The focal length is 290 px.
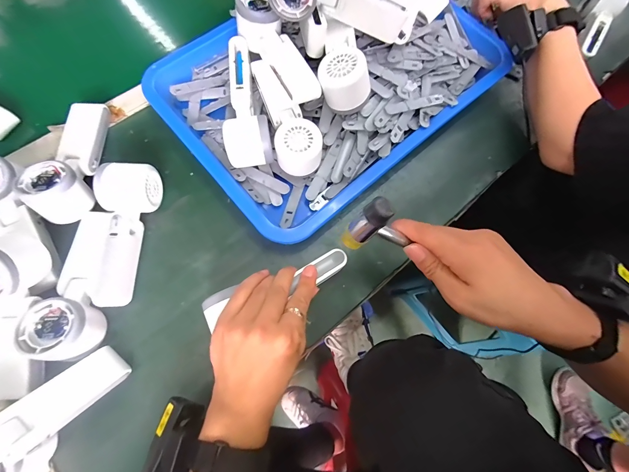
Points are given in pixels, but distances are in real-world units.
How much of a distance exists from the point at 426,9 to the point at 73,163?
1.786 ft

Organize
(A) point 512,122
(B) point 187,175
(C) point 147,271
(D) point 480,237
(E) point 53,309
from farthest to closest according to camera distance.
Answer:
(A) point 512,122
(B) point 187,175
(C) point 147,271
(E) point 53,309
(D) point 480,237

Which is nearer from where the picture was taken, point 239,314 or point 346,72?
point 239,314

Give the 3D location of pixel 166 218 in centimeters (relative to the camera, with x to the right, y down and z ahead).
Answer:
(-19.2, -2.3, 37.3)

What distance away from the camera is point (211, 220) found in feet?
1.241

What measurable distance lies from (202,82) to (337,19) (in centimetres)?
20.6

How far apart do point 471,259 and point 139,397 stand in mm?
374

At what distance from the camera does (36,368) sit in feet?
0.974

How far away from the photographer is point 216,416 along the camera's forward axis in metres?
0.250

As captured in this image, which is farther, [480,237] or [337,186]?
[337,186]

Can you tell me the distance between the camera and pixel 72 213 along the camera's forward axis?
0.344 metres

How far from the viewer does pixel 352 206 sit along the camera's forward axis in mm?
393

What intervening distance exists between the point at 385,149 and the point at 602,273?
24.6 cm

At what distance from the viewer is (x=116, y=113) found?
0.408 metres

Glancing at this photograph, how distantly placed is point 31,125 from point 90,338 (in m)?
0.338

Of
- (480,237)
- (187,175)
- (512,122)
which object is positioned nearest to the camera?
(480,237)

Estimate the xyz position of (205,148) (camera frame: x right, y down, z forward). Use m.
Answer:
(-0.140, -0.113, 0.367)

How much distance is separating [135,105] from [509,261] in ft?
1.656

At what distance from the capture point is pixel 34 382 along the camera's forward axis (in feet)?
0.969

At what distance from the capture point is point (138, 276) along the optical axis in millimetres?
347

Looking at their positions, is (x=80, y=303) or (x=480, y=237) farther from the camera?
(x=80, y=303)

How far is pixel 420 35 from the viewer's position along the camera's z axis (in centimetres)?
42.2

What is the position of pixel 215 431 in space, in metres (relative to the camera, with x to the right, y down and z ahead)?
(-0.083, 0.165, 0.242)
